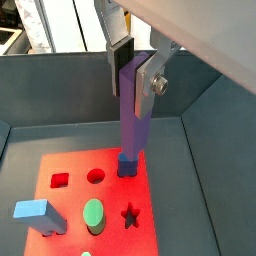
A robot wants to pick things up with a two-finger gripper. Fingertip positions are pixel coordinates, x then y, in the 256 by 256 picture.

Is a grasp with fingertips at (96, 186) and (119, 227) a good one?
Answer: No

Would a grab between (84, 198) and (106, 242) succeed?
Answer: Yes

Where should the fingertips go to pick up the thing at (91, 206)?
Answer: [[81, 230], [109, 207]]

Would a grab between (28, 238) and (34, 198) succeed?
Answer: Yes

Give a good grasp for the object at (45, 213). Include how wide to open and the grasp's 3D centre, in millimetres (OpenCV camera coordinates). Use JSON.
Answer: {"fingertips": [[37, 235], [43, 198]], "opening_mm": 38, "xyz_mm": [-124, 96, 226]}

